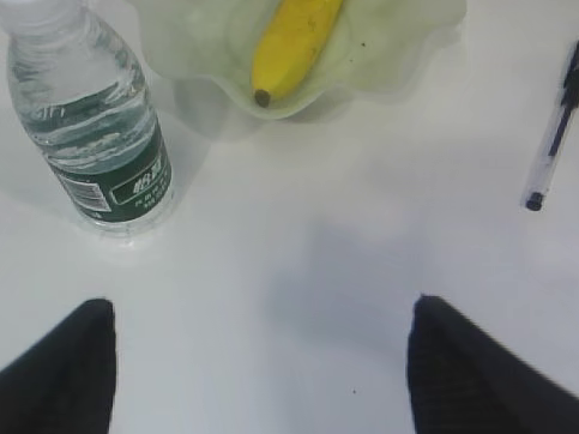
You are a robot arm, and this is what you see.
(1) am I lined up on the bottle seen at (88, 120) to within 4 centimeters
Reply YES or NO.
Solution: NO.
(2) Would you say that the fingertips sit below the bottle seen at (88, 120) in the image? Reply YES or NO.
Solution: YES.
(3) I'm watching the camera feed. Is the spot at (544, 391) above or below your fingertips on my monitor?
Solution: Below.
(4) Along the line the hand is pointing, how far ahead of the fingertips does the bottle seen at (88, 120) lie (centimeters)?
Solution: Approximately 14.4 centimeters.
